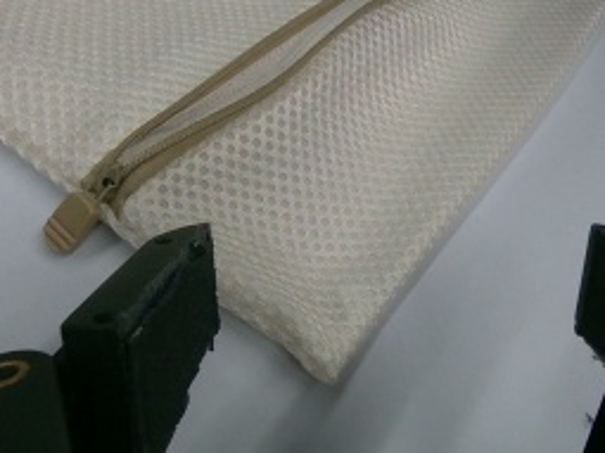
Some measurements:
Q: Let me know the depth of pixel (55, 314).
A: That's 14.0 cm.
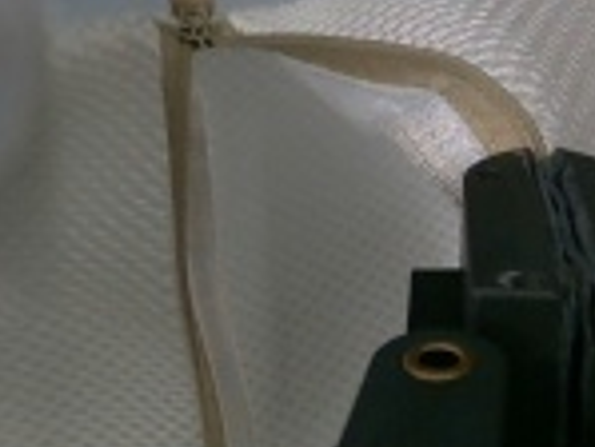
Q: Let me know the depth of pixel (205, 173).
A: That's 19.3 cm.
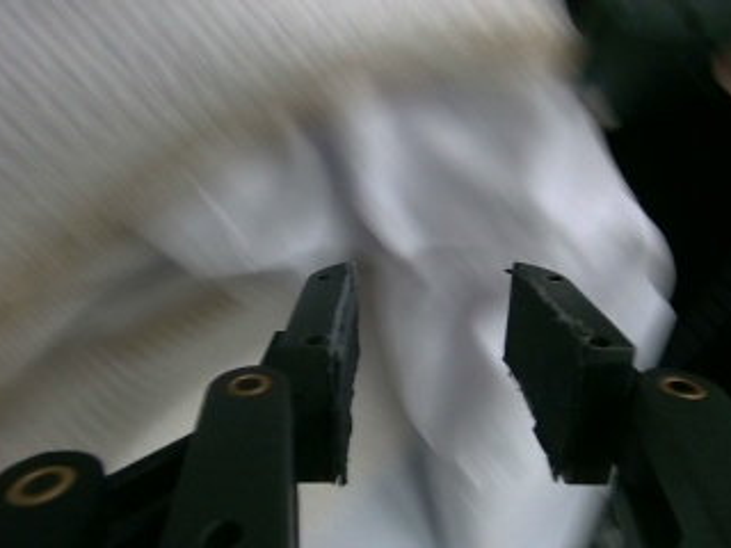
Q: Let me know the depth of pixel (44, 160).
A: That's 13.6 cm.
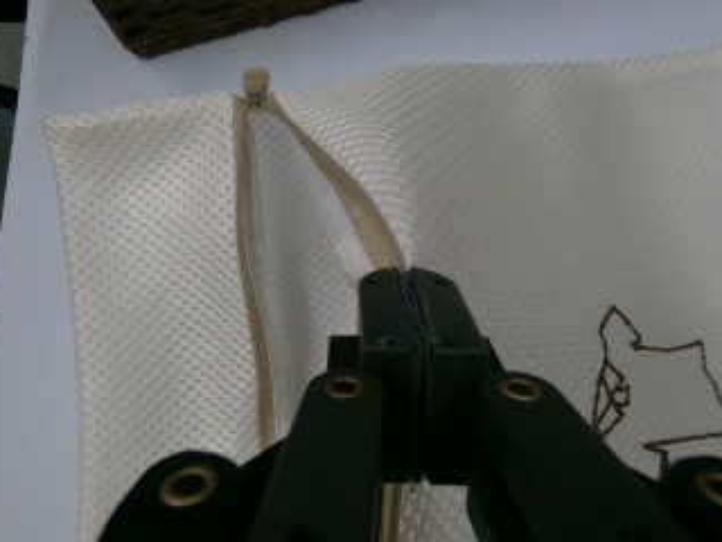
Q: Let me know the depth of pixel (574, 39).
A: That's 25.7 cm.
